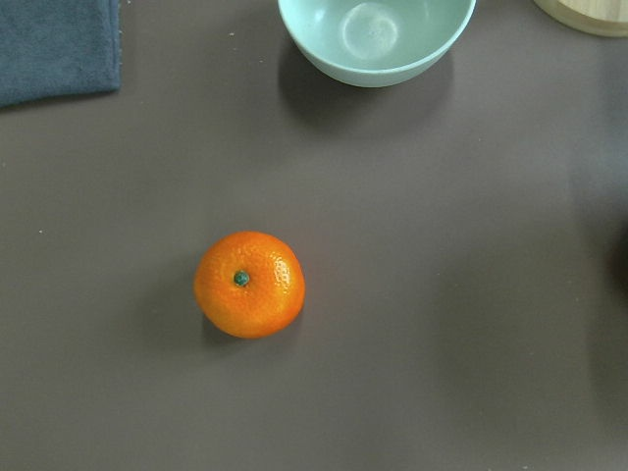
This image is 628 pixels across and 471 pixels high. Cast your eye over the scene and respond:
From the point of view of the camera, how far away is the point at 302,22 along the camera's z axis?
340mm

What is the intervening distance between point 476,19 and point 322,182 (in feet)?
0.587

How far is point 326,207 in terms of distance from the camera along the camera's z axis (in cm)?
34.0

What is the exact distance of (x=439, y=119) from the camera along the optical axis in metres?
0.345

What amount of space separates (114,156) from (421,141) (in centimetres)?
24.1

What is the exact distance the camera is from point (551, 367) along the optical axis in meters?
0.307

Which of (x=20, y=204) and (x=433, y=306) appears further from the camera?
(x=20, y=204)

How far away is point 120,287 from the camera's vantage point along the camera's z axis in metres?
0.342

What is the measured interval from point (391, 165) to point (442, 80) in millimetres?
79

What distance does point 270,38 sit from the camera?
37.0 cm

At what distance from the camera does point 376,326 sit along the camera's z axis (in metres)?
0.322

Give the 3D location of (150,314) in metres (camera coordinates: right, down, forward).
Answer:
(-0.122, 0.060, 0.336)

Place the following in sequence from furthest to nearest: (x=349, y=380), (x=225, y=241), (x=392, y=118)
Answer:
(x=392, y=118) → (x=349, y=380) → (x=225, y=241)

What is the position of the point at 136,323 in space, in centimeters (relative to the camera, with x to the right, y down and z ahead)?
(-13.2, 6.6, 33.6)

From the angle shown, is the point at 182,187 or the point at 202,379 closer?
the point at 202,379

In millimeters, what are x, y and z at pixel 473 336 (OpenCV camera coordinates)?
(110, 71, 315)

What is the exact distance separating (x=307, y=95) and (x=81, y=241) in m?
0.209

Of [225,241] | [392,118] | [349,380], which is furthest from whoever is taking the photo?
[392,118]

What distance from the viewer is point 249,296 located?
0.279 metres

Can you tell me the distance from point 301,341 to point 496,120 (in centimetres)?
21.9

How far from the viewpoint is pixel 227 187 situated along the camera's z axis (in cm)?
35.0

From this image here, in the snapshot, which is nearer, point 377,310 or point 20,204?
point 377,310

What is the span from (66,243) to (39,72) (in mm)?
144
